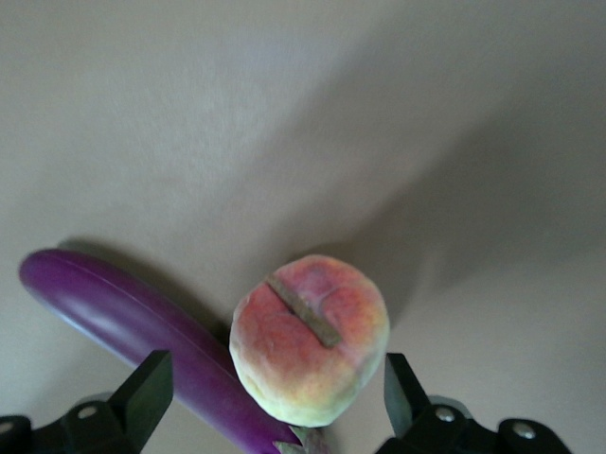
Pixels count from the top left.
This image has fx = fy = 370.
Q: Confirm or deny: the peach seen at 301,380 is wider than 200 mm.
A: No.
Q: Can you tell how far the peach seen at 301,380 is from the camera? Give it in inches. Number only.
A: 5.6
